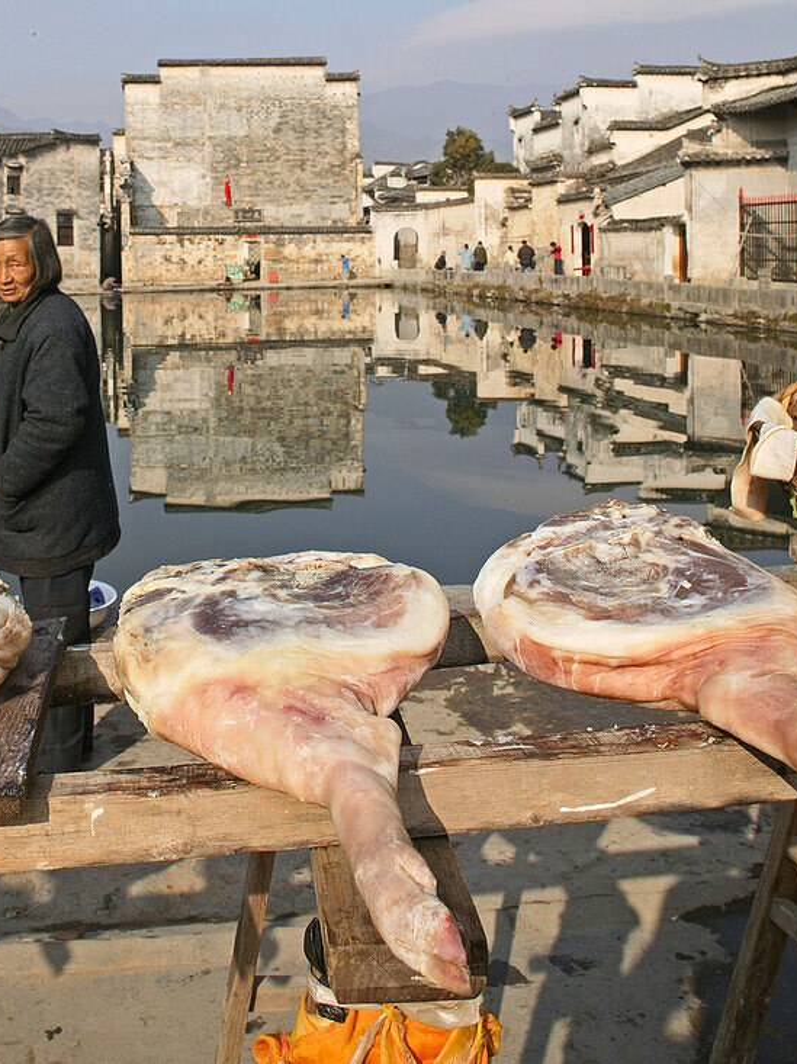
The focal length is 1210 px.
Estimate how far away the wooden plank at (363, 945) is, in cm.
133.1
